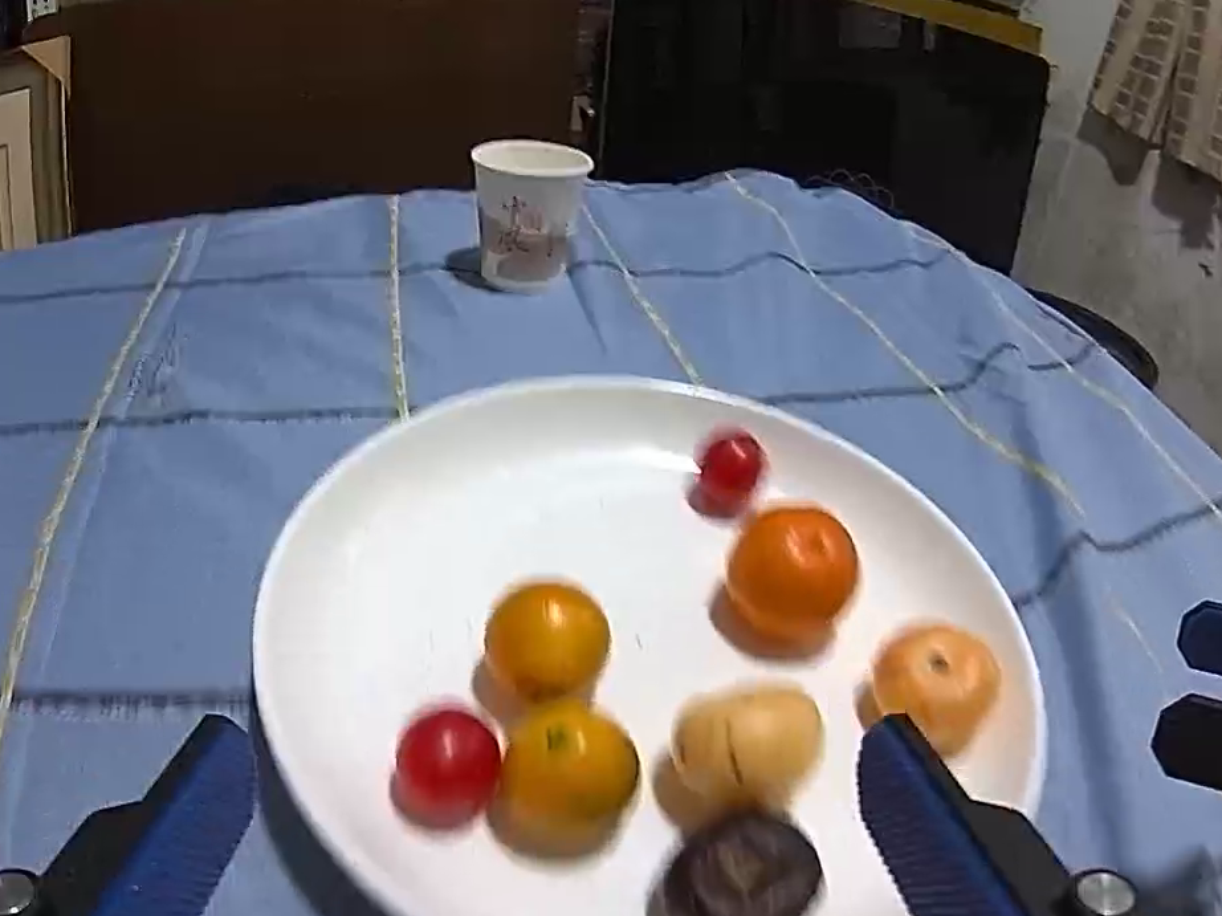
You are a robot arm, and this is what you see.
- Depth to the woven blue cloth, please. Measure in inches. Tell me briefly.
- Roughly 11.1in.
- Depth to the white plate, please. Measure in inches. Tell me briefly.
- Roughly 10.6in.
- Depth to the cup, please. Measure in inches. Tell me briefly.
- Roughly 18.0in.
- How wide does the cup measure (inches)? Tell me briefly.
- About 2.4in.
